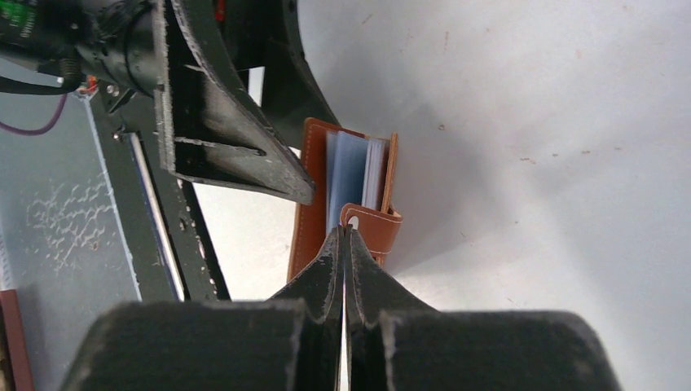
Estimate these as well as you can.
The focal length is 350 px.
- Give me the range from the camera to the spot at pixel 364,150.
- Looks like 199 millimetres.
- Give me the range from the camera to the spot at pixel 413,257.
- Looks like 250 millimetres.
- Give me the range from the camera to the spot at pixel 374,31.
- Looks like 265 millimetres.
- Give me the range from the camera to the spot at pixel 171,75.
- Looks like 169 millimetres.
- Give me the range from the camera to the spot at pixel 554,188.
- Looks like 207 millimetres.
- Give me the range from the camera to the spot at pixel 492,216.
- Looks like 225 millimetres.
